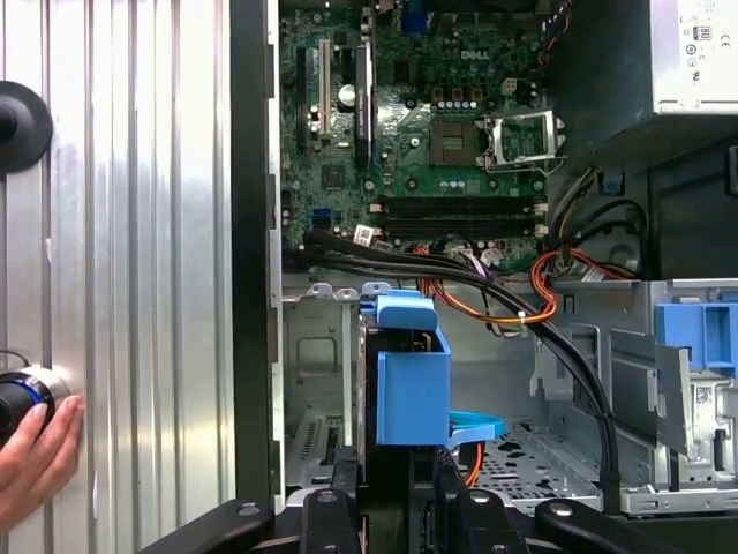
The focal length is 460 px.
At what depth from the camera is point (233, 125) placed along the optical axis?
25.5 cm

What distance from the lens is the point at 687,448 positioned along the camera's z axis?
0.243m

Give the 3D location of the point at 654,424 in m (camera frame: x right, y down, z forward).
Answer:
(0.174, 0.087, 0.275)

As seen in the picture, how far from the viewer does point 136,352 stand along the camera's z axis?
421 millimetres

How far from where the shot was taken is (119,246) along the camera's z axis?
421 millimetres

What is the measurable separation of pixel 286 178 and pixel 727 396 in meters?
0.362

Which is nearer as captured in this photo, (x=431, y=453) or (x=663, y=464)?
(x=431, y=453)

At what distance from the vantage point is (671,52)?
11.18 inches

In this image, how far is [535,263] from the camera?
39.2 cm

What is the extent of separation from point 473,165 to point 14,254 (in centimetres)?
43.1

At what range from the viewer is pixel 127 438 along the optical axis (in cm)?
42.0

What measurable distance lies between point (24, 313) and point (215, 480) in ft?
0.766

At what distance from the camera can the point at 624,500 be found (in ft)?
0.888

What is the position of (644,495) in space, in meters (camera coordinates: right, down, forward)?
(0.165, 0.128, 0.271)

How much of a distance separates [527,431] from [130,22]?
535 millimetres

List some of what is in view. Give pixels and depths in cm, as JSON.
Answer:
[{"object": "cage", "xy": [317, 381], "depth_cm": 42.4}, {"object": "carrier", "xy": [409, 369], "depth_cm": 12.0}]

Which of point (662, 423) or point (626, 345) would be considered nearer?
point (662, 423)

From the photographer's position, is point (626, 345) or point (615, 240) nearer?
point (626, 345)
